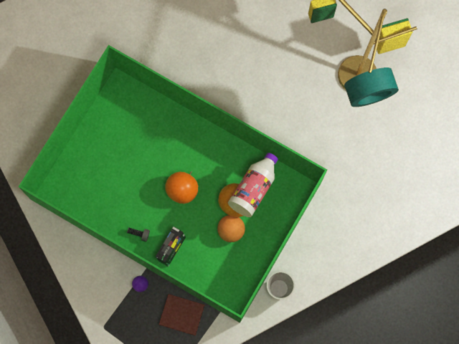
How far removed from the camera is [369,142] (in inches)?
110.94

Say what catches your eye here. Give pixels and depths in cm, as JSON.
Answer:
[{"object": "bottle", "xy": [253, 186], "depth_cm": 261.7}, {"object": "cup", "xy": [280, 285], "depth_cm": 274.1}]

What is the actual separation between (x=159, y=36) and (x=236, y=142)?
0.339m

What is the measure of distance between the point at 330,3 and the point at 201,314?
0.798 meters

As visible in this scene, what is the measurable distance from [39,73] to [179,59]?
355 mm

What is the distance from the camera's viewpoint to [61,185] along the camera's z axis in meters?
2.787

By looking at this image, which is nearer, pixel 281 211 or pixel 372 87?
pixel 372 87

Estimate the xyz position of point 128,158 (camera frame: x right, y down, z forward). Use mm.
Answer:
(-251, -35, 2802)

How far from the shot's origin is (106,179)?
279.1cm

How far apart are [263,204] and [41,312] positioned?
1149mm

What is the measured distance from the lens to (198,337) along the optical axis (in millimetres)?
2719

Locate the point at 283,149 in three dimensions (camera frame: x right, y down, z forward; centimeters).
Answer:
(12.8, -5.3, 266.4)

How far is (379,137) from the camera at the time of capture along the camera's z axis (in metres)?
2.821

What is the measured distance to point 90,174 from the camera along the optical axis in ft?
9.163

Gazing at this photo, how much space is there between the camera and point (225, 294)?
273.7 cm

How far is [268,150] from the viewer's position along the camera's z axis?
2764 millimetres
